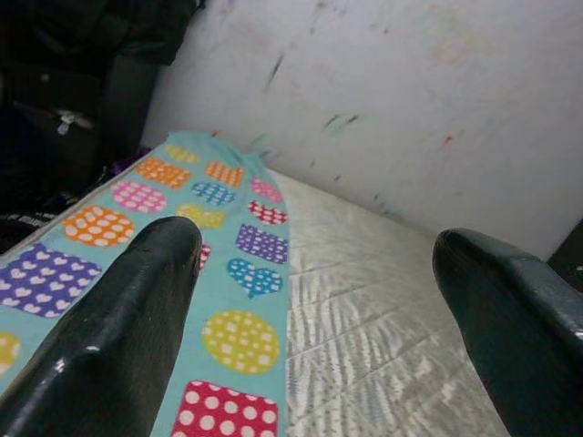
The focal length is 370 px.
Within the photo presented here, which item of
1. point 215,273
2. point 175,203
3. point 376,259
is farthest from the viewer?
point 376,259

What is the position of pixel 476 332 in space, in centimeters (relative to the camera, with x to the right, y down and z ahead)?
(4.0, 2.5, 8.1)

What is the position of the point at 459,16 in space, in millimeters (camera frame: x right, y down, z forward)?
(582, -712, 1289)

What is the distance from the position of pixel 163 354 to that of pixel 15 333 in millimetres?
521

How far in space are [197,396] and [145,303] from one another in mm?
496

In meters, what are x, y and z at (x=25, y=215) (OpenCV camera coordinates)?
(-0.775, -0.009, 1.057)

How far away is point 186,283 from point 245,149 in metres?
1.418

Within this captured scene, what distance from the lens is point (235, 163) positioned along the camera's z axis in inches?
50.76

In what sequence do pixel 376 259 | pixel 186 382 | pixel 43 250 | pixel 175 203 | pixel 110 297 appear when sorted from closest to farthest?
pixel 110 297 → pixel 186 382 → pixel 43 250 → pixel 175 203 → pixel 376 259

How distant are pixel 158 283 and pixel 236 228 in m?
0.868

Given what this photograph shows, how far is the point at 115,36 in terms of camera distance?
3.127ft

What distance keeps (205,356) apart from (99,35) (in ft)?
2.860

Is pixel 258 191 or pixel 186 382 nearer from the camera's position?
pixel 186 382

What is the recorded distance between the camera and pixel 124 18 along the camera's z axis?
948 mm

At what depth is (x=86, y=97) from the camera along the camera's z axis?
3.408ft

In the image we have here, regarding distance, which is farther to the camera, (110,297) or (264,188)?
(264,188)

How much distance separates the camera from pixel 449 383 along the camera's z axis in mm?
744

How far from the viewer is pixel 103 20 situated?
93.4 centimetres

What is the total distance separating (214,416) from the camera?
1.575 feet

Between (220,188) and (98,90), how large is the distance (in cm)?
43.6

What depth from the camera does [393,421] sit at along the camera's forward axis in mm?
597

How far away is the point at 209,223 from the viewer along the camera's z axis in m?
0.893

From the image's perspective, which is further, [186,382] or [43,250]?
[43,250]
